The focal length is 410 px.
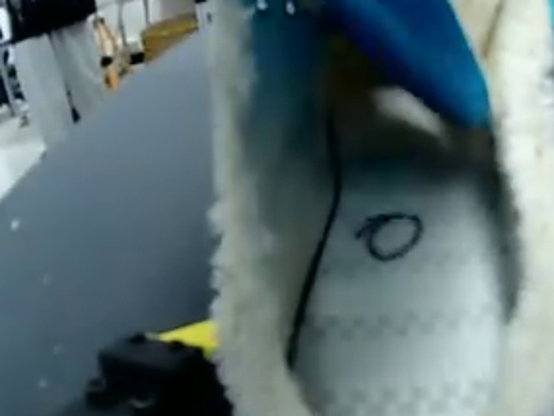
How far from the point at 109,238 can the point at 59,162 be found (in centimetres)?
12.3

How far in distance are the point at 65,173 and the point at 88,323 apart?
0.141 metres

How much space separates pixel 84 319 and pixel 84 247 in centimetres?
4.6

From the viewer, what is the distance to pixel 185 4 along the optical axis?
9.796 ft

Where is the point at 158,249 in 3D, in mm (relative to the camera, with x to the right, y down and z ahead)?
(-52, 18, 171)

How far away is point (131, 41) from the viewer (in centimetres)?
310.1

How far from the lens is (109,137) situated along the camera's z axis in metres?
0.282

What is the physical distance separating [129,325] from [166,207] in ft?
0.230

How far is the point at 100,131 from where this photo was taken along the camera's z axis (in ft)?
0.975

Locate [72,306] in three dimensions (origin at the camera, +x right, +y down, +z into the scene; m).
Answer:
(-0.087, 0.041, 0.152)

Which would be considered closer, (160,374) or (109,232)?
(160,374)

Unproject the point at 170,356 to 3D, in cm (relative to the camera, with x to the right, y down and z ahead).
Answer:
(-2.3, 2.9, 7.7)

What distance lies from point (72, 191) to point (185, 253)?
11.0 centimetres

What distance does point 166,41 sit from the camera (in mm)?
2777

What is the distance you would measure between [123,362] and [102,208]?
148 mm

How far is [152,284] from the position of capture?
15.5cm

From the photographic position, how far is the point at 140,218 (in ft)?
0.630

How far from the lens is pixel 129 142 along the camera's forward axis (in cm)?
26.7

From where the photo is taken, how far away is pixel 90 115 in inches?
13.02
